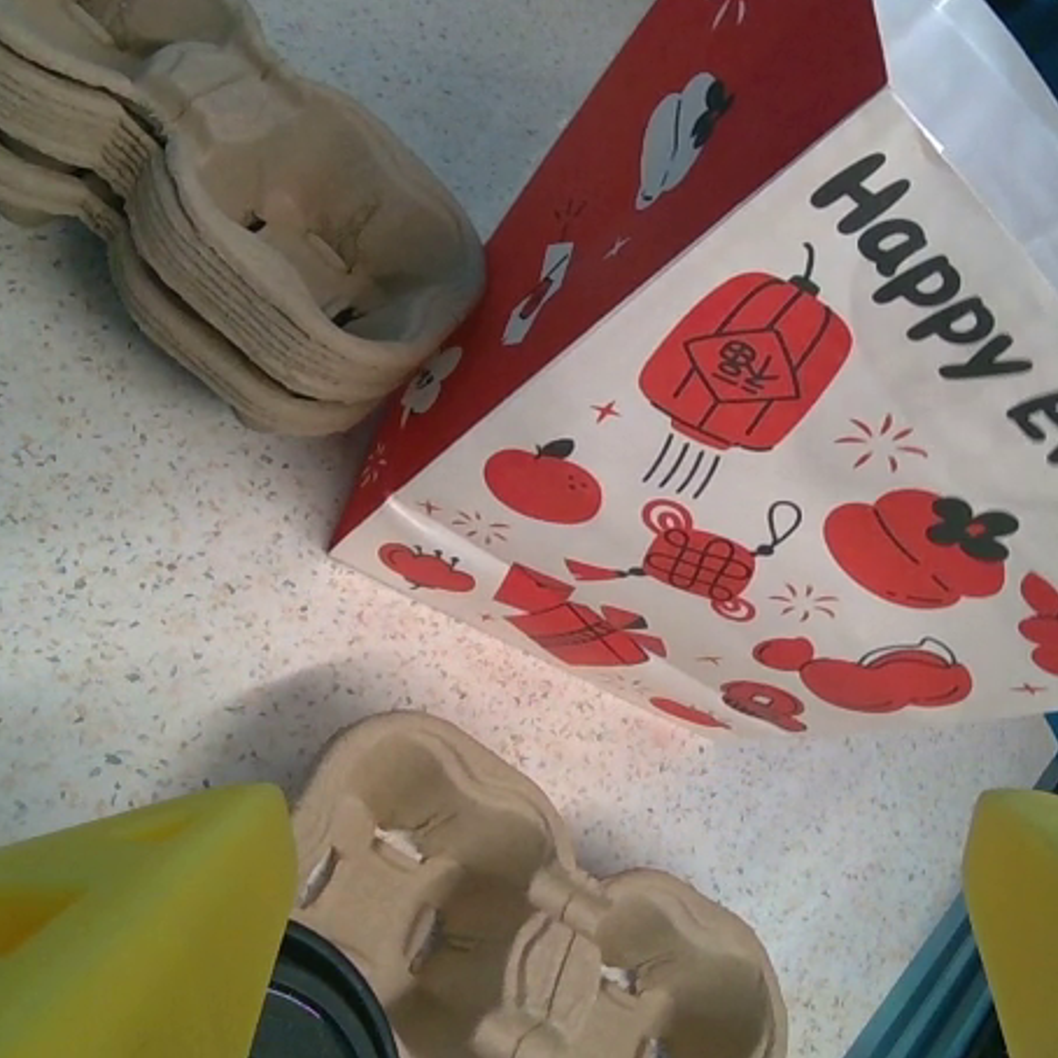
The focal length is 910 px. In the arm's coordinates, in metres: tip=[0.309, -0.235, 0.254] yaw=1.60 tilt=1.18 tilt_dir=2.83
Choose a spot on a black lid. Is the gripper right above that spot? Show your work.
Black lid: at (322, 1012)
Going straight down, the gripper lands at: (77, 985)
Gap right in the picture ≈ 0.022 m
Gap up in the picture ≈ -0.010 m
Picture right, in the arm's axes = (cos(yaw), sin(yaw)) = (cos(1.60), sin(1.60)) = (-0.029, 1.000)
Picture up, in the arm's axes = (-sin(yaw), cos(yaw)) = (-1.000, -0.029)
Move = gap right · picture right + gap up · picture up = 0.022 · (-0.029, 1.000) + (-0.010) · (-1.000, -0.029) = (0.009, 0.022) m
Goal = tip + move = (0.309, -0.235) + (0.009, 0.022) = (0.318, -0.213) m
Length of the move = √(0.009² + 0.022²) = 0.024 m
Lined up (within 0.02 m)? 0.024 ≥ 0.02, so no
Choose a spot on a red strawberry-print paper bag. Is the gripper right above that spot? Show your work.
Red strawberry-print paper bag: at (779, 448)
Going straight down, the gripper lands at: (77, 985)
Gap right in the picture ≈ 0.097 m
Gap up in the picture ≈ 0.126 m
Picture right, in the arm's axes = (cos(yaw), sin(yaw)) = (cos(1.60), sin(1.60)) = (-0.029, 1.000)
Picture up, in the arm's axes = (-sin(yaw), cos(yaw)) = (-1.000, -0.029)
Move = gap right · picture right + gap up · picture up = 0.097 · (-0.029, 1.000) + 0.126 · (-1.000, -0.029) = (-0.129, 0.093) m
Goal = tip + move = (0.309, -0.235) + (-0.129, 0.093) = (0.180, -0.142) m
Length of the move = √((-0.129)² + 0.093²) = 0.159 m
Lined up (within 0.02 m)? 0.159 ≥ 0.02, so no
